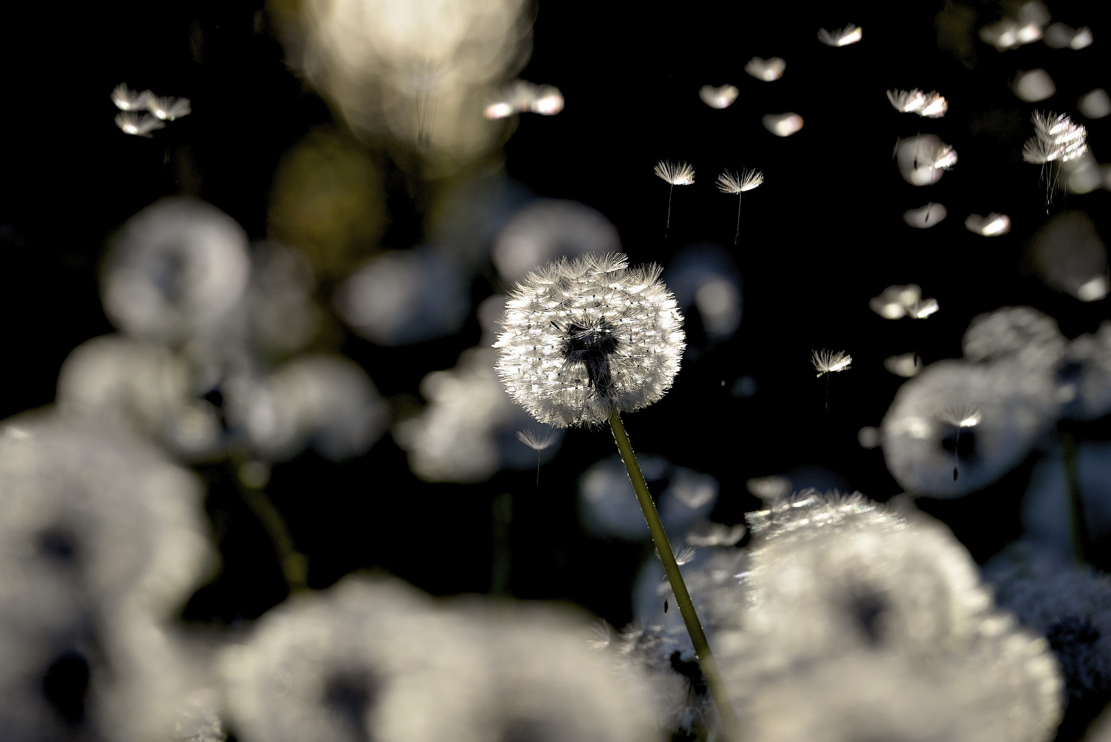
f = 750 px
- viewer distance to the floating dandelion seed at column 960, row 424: 0.166 meters.
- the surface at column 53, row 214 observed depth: 0.193 meters.
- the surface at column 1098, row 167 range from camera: 0.176 meters.
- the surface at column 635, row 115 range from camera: 0.190 meters.
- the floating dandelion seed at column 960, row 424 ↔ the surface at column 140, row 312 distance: 0.191 meters.
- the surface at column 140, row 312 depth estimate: 0.179 meters.
